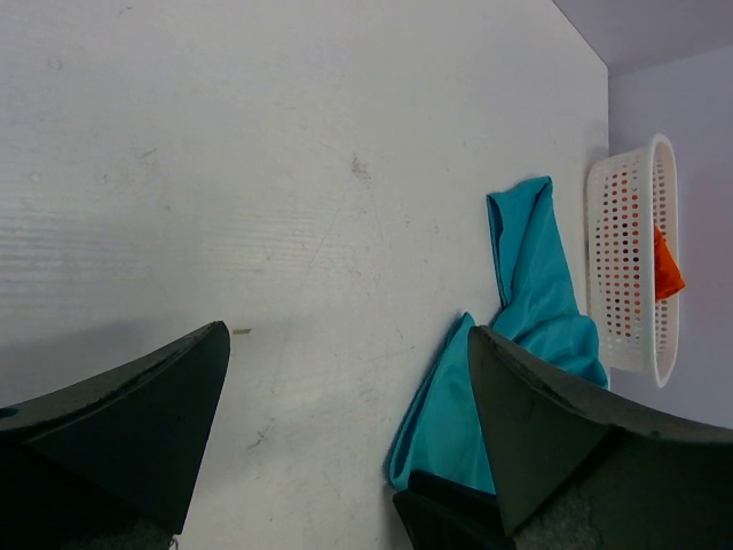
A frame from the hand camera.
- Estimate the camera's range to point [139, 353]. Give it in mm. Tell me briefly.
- Point [139, 353] appears at a camera distance of 188 millimetres.
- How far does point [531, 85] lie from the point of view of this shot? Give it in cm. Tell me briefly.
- The distance from the camera to point [531, 85] is 49.6 centimetres.
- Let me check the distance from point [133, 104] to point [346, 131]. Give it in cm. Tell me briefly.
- distance from point [133, 104] to point [346, 131] is roughly 12.8 centimetres
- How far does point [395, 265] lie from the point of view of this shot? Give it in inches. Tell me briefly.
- Along the camera's viewing axis, point [395, 265] is 12.5 inches out.
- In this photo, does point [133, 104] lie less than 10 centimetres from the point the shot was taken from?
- no
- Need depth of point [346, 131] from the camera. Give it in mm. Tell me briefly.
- The z-distance from the camera to point [346, 131] is 279 millimetres.
